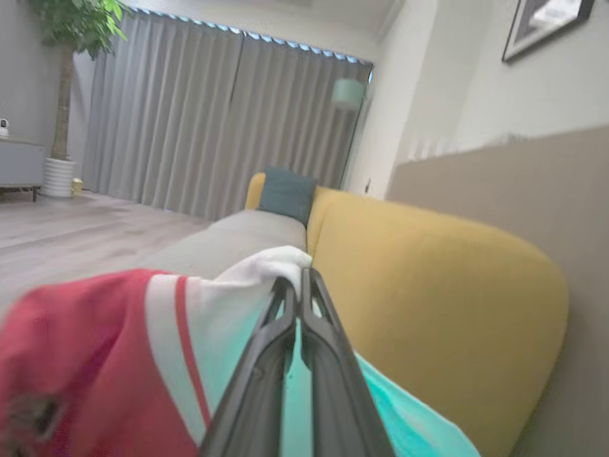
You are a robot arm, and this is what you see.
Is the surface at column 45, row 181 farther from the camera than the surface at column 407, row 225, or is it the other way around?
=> That would be the surface at column 45, row 181.
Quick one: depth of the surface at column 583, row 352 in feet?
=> The camera is 1.4 ft from the surface at column 583, row 352.
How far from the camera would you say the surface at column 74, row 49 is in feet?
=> I'd say 9.2 ft.
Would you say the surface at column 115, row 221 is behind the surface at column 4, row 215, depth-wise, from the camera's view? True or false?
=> True
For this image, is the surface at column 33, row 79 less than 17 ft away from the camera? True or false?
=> True
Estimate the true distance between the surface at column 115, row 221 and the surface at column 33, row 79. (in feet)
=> ~4.9 ft
